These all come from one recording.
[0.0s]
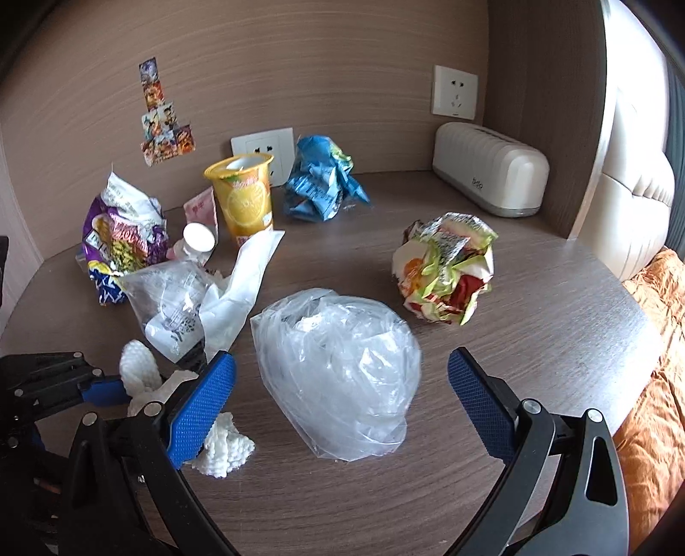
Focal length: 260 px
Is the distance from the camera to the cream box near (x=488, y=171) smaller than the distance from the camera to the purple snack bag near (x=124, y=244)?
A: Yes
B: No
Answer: B
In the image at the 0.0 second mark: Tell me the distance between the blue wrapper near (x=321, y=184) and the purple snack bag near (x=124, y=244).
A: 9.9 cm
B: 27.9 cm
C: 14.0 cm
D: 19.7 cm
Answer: D
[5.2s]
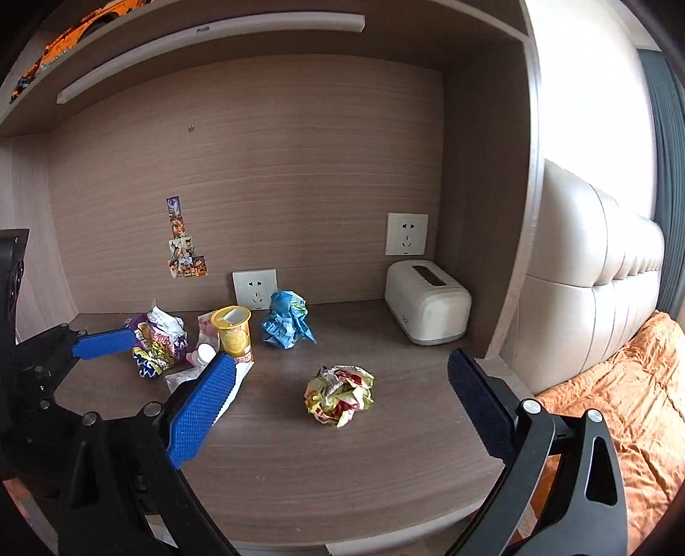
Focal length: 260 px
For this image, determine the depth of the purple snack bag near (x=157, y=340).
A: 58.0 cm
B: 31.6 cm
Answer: B
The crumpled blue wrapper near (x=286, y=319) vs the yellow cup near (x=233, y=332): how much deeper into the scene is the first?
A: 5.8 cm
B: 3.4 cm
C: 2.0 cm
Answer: A
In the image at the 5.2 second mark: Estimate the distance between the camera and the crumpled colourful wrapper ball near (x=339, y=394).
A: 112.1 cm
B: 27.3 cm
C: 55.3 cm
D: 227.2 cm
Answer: B
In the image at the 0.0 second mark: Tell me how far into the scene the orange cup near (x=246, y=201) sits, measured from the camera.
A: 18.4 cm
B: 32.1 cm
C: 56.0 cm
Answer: A
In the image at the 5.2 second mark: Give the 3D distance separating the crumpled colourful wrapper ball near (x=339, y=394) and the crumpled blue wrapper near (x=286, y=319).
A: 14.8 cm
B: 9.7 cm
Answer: A
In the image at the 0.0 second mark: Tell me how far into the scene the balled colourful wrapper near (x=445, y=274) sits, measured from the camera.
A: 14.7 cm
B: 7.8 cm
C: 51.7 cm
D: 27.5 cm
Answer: A
